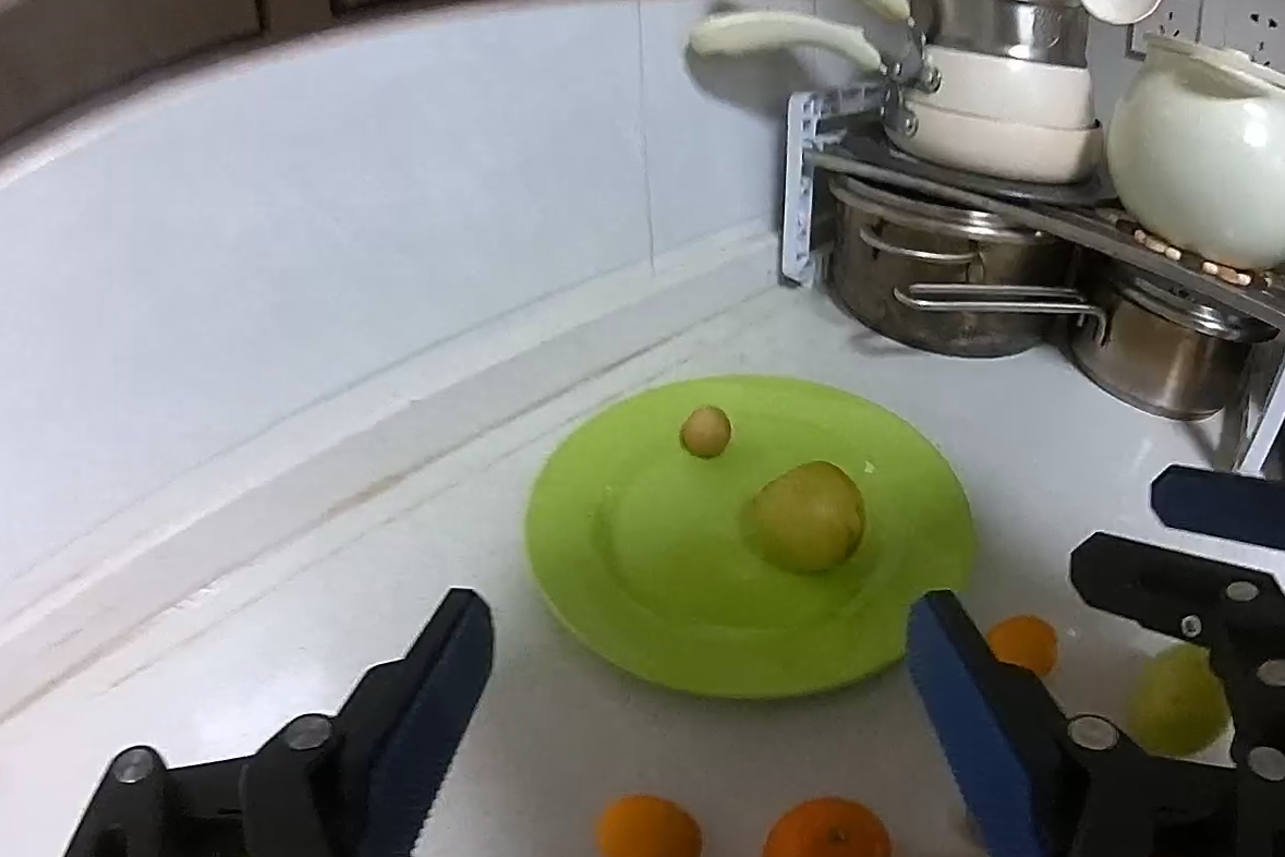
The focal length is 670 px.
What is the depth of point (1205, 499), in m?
0.147
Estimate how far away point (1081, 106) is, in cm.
37.7
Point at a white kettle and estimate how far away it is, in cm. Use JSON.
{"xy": [1212, 163], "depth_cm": 27.6}
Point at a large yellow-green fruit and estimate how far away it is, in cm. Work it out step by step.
Location: (807, 517)
Edge pixels: (756, 546), (861, 494)
Span in pixels = sqrt((861 - 756)**2 + (546 - 494)**2) = 117 px
True span ~ 5.5 cm
Distance from the camera = focal length * true span / span in pixels = 670 * 5.5 / 117 = 31.5 cm
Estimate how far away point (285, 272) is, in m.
0.288
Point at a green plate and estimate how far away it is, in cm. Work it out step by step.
Location: (643, 560)
Edge pixels: (526, 536), (972, 536)
Span in pixels = 972 - 526 = 446 px
True span ~ 21.7 cm
Distance from the camera = focal length * true span / span in pixels = 670 * 21.7 / 446 = 32.6 cm
